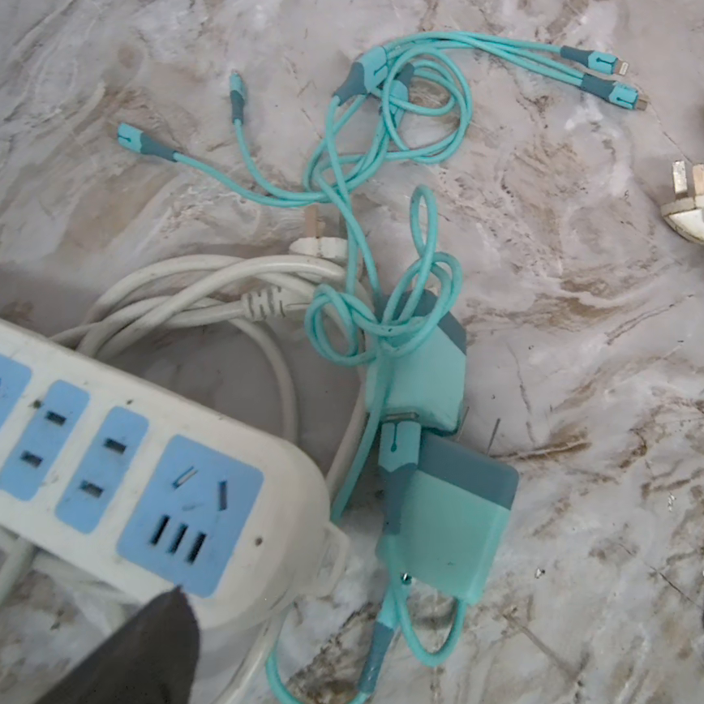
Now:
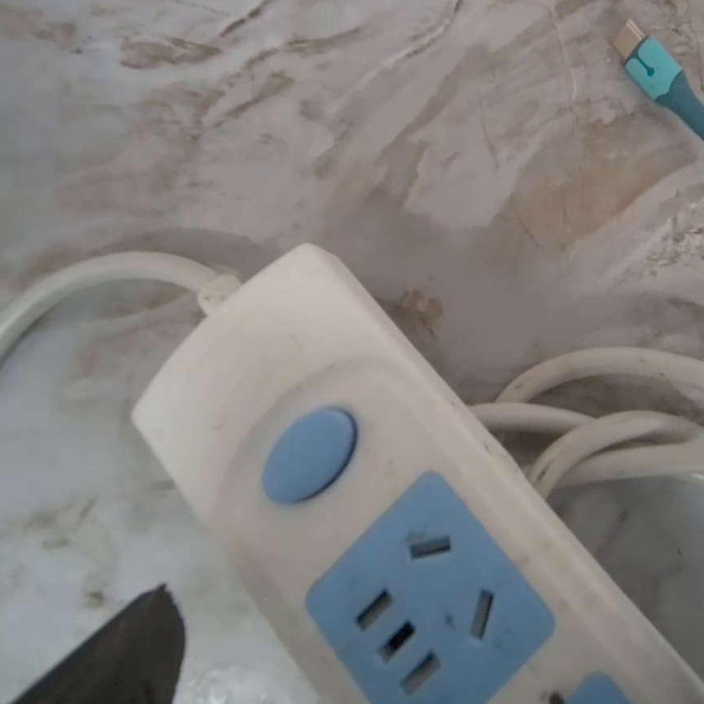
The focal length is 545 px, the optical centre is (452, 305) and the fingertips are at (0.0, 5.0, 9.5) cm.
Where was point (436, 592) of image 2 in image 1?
out of view
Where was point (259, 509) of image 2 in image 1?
out of view
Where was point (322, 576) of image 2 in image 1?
out of view
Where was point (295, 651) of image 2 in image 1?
out of view
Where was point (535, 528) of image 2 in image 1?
[18, 339]
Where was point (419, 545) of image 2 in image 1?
out of view
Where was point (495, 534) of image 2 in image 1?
out of view
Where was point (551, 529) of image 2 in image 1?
[27, 336]
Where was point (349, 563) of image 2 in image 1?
out of view
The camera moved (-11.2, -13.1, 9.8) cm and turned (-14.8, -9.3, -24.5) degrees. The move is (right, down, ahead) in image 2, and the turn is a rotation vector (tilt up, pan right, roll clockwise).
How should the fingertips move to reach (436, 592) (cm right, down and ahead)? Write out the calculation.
Match in image 1: out of view, so can't triangulate
Depth: about 9.7 cm
Right of the camera: about -0.3 cm
Down from the camera: about 4.8 cm
Offset = (right, down, depth) - fingertips = (-0.3, 4.8, 9.7) - (0.0, 5.0, 9.5) = (-0.3, -0.2, 0.2) cm
Is that point where the fingertips would close? yes
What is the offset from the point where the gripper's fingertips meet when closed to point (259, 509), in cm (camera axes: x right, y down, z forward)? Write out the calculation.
Match in image 1: out of view, so can't triangulate
Depth: about 10.4 cm
Right of the camera: about -3.7 cm
Down from the camera: about 3.6 cm
Offset = (right, down, depth) - fingertips = (-3.7, 3.6, 10.4) - (0.0, 5.0, 9.5) = (-3.7, -1.4, 0.9) cm
Is that point where the fingertips would close? maybe
